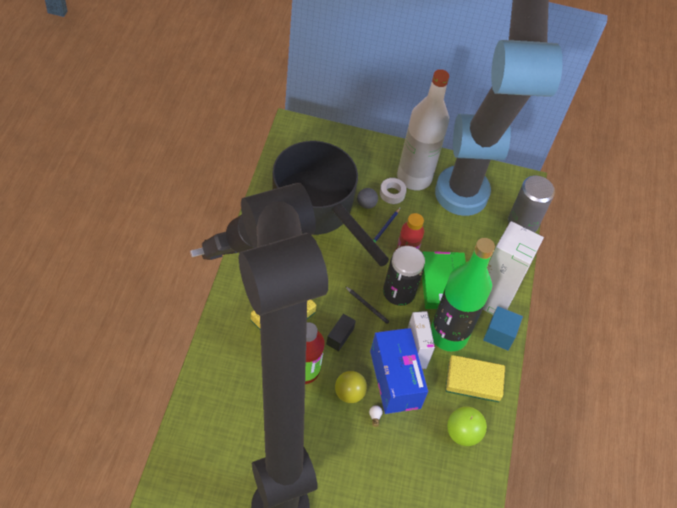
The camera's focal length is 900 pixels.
Check: the box near <399, 371> nearer than 2 feet to camera?
Answer:
No.
Who's farther from the camera here, the spot at pixel <517, 443> or the bottle near <463, 300>?
Answer:
spot at pixel <517, 443>
Please tell me the depth of the sponge near <475, 378> as seen from the camera. Answer in feet. Leave out the unit.
Answer:
5.4
